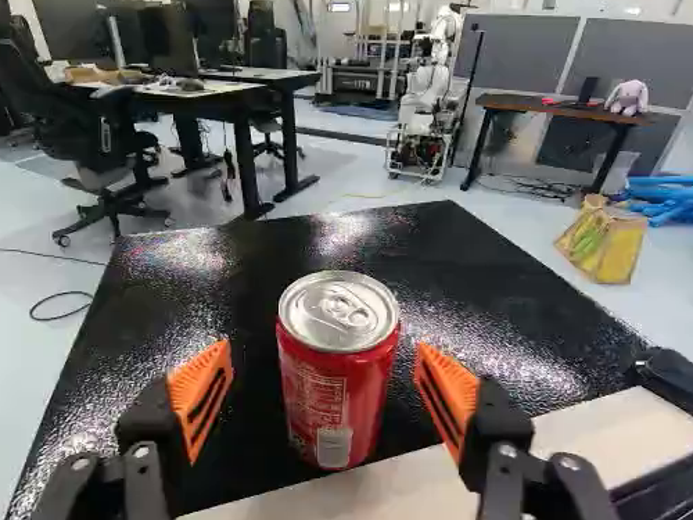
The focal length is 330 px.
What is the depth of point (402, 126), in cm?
262.9
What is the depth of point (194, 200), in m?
2.49
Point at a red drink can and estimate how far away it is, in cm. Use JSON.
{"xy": [338, 316], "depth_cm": 15.1}
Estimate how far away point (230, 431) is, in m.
0.21
